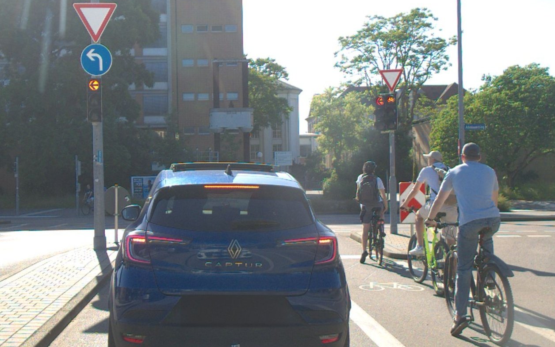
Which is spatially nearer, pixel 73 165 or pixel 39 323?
pixel 39 323

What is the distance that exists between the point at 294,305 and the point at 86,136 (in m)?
48.7

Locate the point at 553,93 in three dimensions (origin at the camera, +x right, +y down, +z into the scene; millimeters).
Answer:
(16042, -4426, 42883)

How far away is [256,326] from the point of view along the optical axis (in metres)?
4.84

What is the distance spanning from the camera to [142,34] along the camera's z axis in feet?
181

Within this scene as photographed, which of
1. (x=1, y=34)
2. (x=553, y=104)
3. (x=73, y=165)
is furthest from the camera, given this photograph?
(x=73, y=165)

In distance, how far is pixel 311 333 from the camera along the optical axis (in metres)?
4.87

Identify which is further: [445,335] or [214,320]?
[445,335]

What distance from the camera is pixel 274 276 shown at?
16.1 feet

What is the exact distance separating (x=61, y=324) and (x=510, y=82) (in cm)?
4336

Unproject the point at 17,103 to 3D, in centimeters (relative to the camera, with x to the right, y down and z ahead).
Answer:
(-1873, -482, 5018)

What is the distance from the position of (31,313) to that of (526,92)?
41589mm

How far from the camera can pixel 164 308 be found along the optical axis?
4.78 metres

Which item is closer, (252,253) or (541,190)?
(252,253)

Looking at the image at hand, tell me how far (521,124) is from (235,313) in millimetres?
42900

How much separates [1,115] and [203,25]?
3543 centimetres

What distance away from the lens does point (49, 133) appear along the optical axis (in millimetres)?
49972

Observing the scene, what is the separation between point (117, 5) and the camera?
1368cm

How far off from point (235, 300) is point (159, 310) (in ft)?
1.73

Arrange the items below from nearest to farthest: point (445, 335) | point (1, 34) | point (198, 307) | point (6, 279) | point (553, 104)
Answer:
point (198, 307)
point (445, 335)
point (6, 279)
point (553, 104)
point (1, 34)

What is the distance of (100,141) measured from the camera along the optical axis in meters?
51.4

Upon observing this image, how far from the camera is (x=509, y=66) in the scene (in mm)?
47795

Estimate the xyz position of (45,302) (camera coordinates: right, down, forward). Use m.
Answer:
(-2.56, 1.36, 7.74)
